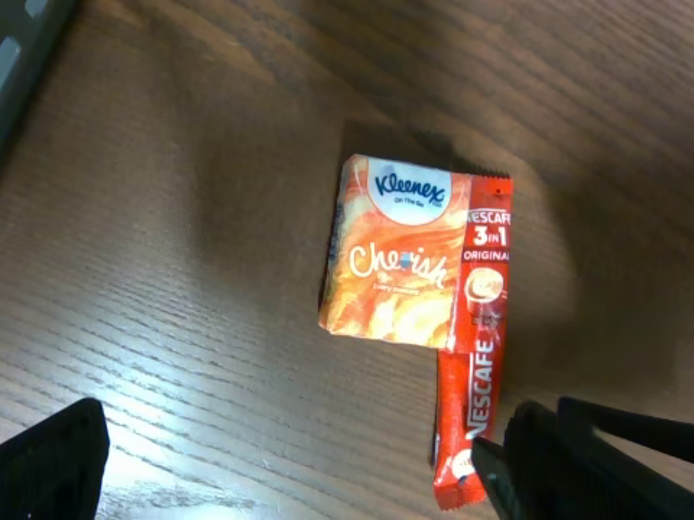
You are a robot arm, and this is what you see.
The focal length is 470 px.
[request] Still short of the packet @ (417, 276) after the jaws advance 0.04m straight ahead?
[reply] Yes.
[request] Estimate the left/right move needed to align the gripper with the packet. Round it.
[reply] Right: 0.05m.
